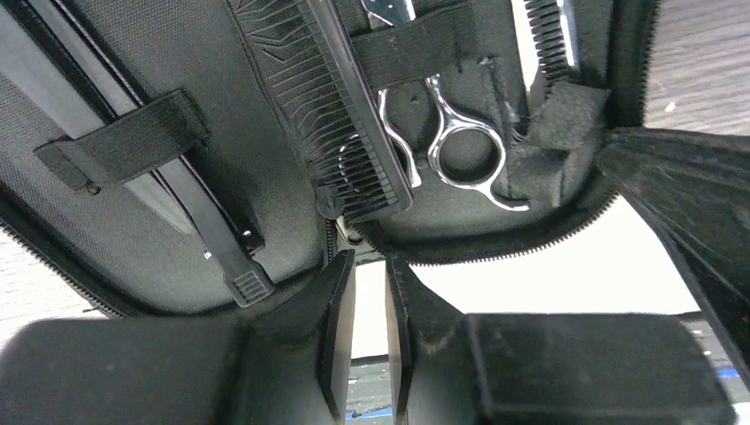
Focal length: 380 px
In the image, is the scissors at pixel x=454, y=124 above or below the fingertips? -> Above.
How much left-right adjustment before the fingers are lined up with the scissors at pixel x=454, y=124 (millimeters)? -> Right by 28 millimeters.
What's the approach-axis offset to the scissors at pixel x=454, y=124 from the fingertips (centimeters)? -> Roughly 1.7 centimeters.
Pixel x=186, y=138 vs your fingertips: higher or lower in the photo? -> Higher.
